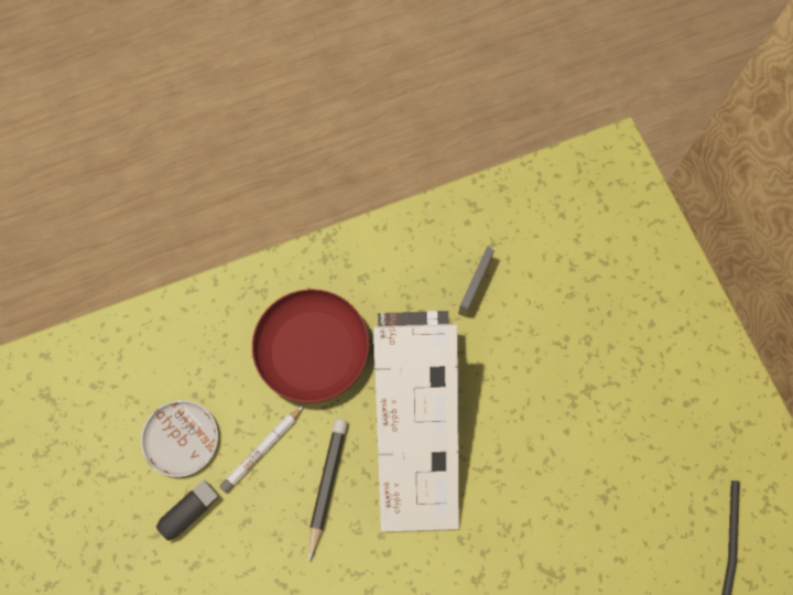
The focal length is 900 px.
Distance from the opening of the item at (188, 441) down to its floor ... 7 millimeters
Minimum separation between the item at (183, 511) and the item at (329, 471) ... 71 millimeters
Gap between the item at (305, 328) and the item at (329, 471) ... 16 millimeters
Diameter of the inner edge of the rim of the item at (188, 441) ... 55 millimeters
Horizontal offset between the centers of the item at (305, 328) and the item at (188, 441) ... 120 millimeters
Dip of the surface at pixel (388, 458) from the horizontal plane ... 35 degrees
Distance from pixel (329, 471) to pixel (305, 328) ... 115 millimeters
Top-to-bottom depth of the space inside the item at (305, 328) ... 20 millimeters
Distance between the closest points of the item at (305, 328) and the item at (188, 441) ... 48 millimeters
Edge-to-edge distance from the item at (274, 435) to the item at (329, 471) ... 27 millimeters
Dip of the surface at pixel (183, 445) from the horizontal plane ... 0 degrees
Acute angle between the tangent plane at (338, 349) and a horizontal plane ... 0 degrees
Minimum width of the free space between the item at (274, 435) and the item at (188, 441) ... 18 millimeters
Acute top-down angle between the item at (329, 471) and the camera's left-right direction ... 78 degrees
